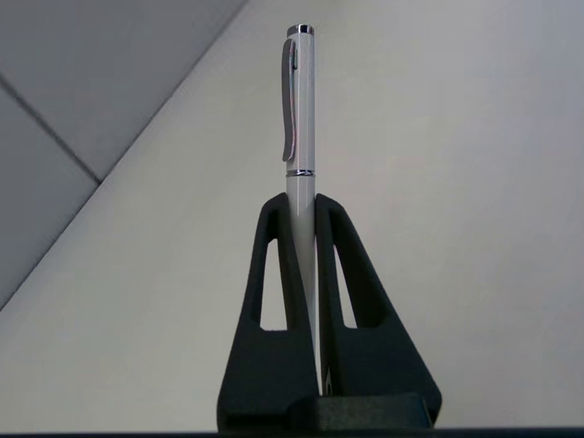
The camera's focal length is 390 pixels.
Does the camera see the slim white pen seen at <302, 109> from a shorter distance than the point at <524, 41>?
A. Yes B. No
A.
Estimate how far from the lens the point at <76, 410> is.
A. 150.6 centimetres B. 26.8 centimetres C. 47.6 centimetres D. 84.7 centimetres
B.
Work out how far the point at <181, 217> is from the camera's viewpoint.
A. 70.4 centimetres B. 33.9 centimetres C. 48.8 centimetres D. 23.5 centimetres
B.
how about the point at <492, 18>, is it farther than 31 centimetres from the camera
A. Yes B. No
A.
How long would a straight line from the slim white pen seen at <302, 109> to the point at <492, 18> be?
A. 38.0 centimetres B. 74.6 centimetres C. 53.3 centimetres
A.
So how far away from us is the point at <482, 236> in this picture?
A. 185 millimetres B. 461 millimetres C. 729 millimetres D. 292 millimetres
D.
